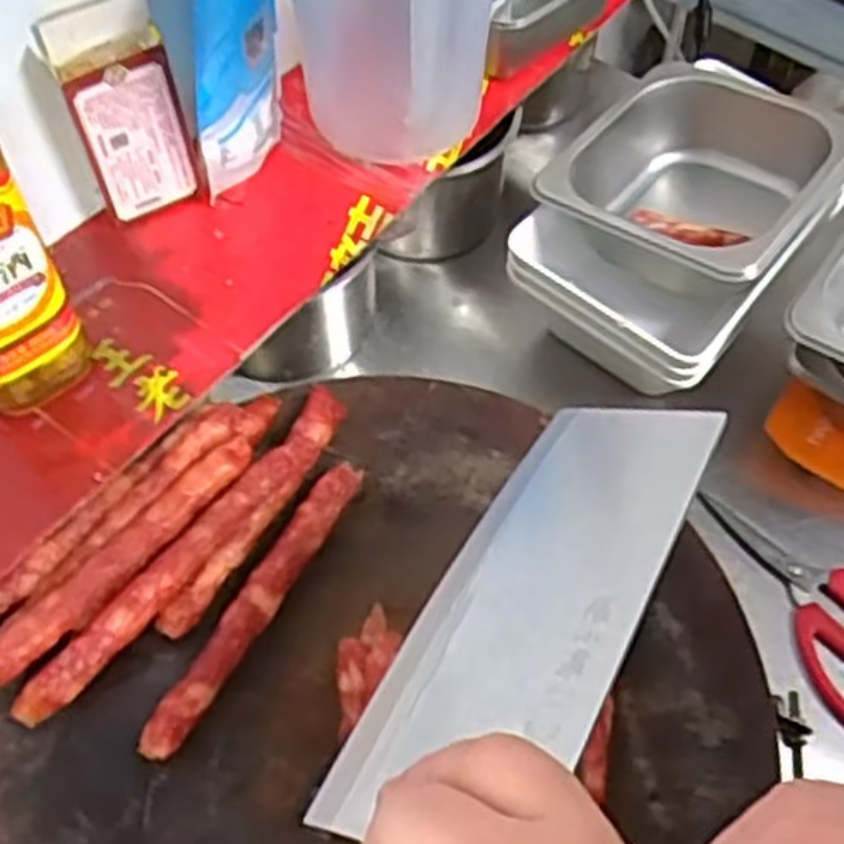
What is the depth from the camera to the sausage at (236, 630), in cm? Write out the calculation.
Opposite edges: (354, 466), (145, 759)
Real span across the view ~ 17.7 cm
Span in the image = sqrt((354 - 145)**2 + (759 - 466)**2) = 360 px
Focal length ~ 1040 px
Depth = focal length * real span / span in the image = 1040 * 17.7 / 360 = 51.1 cm
